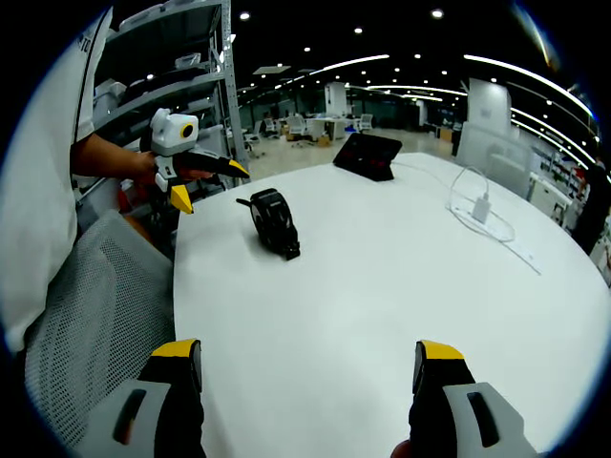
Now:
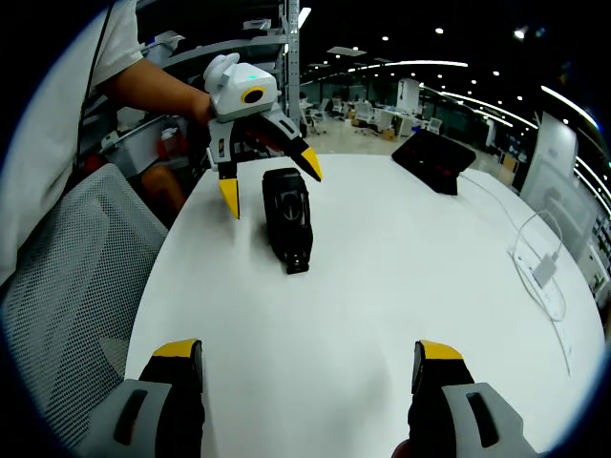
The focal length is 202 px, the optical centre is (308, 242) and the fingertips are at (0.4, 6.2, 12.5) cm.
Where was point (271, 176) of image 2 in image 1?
[257, 196]
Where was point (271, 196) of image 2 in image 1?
[263, 208]
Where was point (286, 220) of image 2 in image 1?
[279, 222]
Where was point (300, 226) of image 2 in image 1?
[286, 226]
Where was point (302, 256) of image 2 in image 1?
[293, 245]
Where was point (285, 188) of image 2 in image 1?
[271, 201]
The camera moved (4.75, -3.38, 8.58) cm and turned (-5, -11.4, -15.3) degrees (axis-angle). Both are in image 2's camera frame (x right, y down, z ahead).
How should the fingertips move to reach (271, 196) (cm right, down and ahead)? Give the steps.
In image 1: (263, 208)
Lens distortion: small
Without the rotation = (263, 208) rotated by (5, 11.4, 15.3) degrees = (316, 185)
Parallax in x = 316 - 271 = 45 px
Pixels from centre = 316 - 308 = 8 px
Depth = (focal length * move right - pixels from centre * move ahead) / parallax = (202 * 4.75 - 8 * 8.58) / 45 = (959.5 - 68.64) / 45 = 890.86 / 45 = 19.8 cm
Right of the camera: about -3.8 cm
Down from the camera: about -4.7 cm
Offset = (right, down, depth) - fingertips = (-3.8, -4.7, 19.8) - (0.4, 6.2, 12.5) = (-4.2, -10.9, 7.3) cm
Between the fingers? no
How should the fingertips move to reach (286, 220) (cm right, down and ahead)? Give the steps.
In image 1: (279, 222)
Lens distortion: small
Without the rotation = (279, 222) rotated by (5, 11.4, 15.3) degrees = (328, 203)
Parallax in x = 328 - 286 = 42 px
Pixels from centre = 328 - 308 = 20 px
Depth = (focal length * move right - pixels from centre * move ahead) / parallax = (202 * 4.75 - 20 * 8.58) / 42 = (959.5 - 171.6) / 42 = 787.9 / 42 = 18.8 cm
Right of the camera = (x - centre x) * depth / focal length = (286 - 308) * 18.8 / 202 = -2.0 cm
Down from the camera = (y - centre y) * depth / focal length = (220 - 242) * 18.8 / 202 = -2.0 cm
Offset = (right, down, depth) - fingertips = (-2.0, -2.0, 18.8) - (0.4, 6.2, 12.5) = (-2.4, -8.2, 6.3) cm
Between the fingers? no
